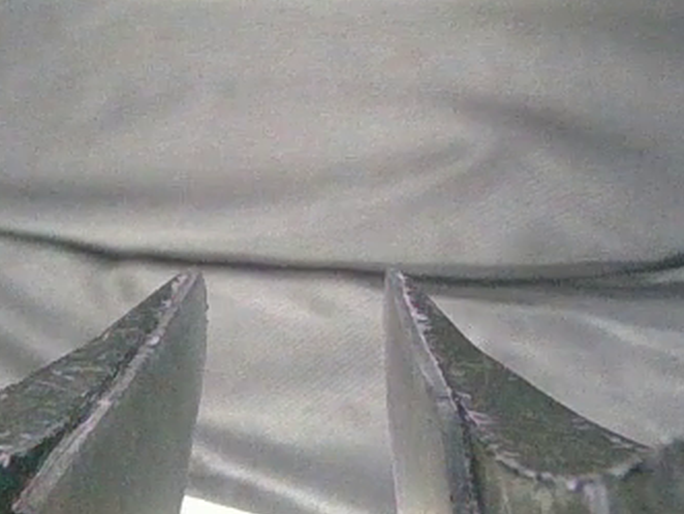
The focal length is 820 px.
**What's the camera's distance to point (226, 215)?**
Approximately 0.26 m.

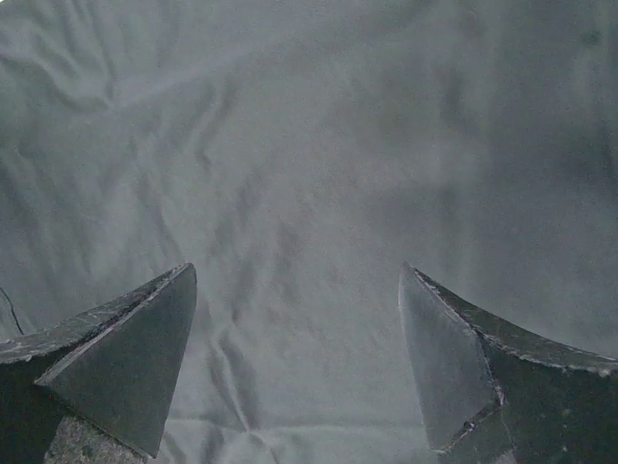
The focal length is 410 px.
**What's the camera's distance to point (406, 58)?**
Approximately 0.19 m.

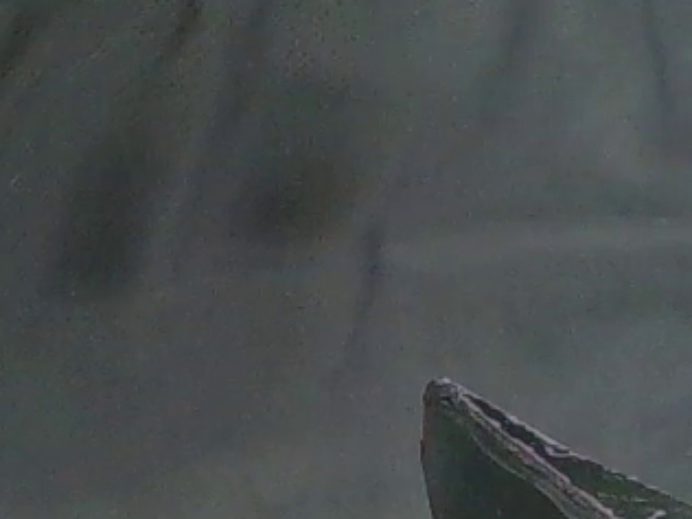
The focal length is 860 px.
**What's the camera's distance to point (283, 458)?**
Approximately 0.24 m.

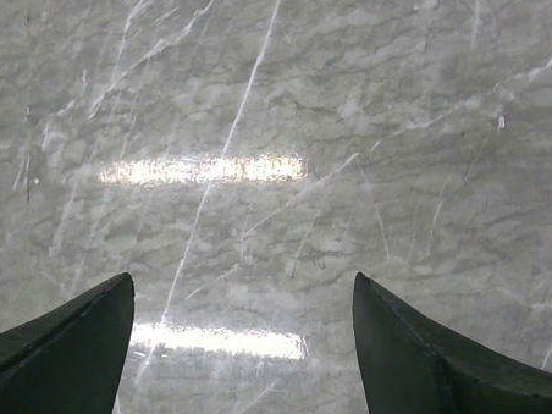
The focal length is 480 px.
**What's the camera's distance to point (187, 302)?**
Approximately 0.33 m.

